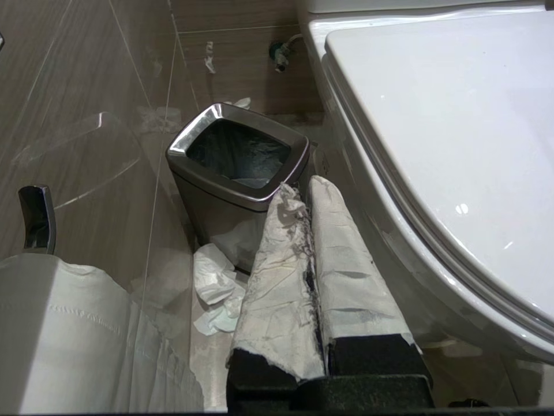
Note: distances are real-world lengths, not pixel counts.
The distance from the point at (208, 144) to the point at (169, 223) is 17.0 centimeters.
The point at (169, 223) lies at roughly 69.7 centimeters from the camera.
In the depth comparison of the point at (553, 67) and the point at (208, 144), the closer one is the point at (553, 67).
